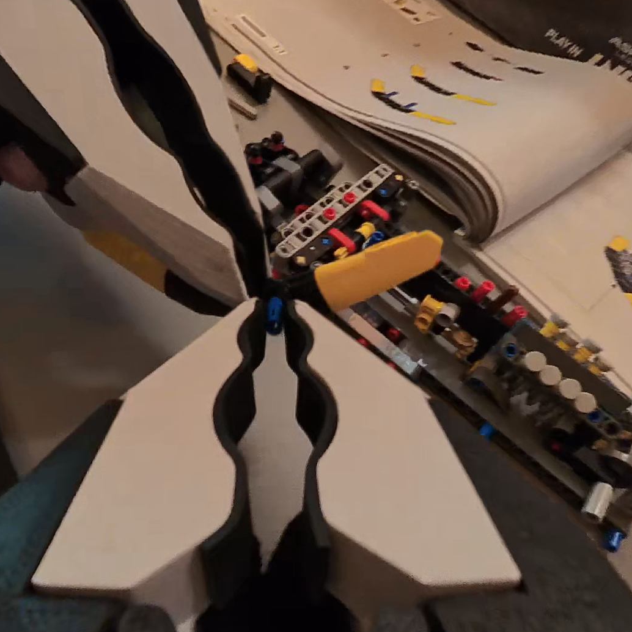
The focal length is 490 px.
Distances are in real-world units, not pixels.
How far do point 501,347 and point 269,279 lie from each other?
0.347 ft

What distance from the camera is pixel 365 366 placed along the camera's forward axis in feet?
0.346

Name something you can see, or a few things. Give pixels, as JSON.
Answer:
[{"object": "small blue pin", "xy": [274, 316]}]

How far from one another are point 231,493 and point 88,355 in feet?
0.444

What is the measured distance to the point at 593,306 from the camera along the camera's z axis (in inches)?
10.97

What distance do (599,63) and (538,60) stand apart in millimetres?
54

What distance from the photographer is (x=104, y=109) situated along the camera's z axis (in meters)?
0.121

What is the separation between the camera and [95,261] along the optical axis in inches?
8.23

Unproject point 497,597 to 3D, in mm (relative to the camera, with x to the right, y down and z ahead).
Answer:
(23, 36, 62)

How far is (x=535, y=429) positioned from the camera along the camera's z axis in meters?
0.222

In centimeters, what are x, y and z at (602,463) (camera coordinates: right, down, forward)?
(11.7, 6.3, 20.7)

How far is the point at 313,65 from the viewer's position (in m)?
0.330

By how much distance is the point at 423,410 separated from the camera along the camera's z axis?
0.307ft

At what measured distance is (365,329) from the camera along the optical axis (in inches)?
8.56
